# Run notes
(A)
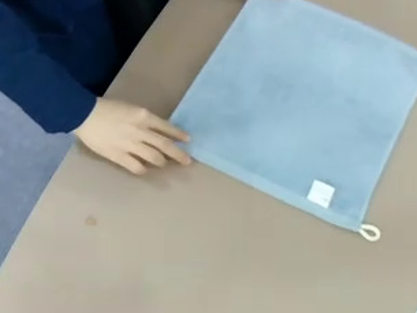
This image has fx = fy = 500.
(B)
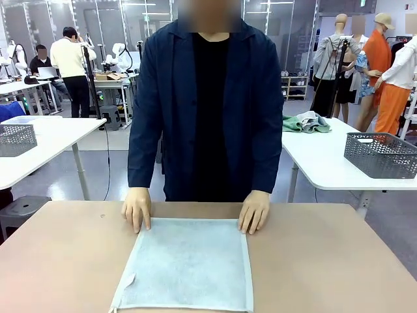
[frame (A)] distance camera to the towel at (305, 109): 76.0 centimetres
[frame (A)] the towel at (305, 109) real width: 33.4 centimetres
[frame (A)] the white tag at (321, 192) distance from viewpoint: 72.5 centimetres
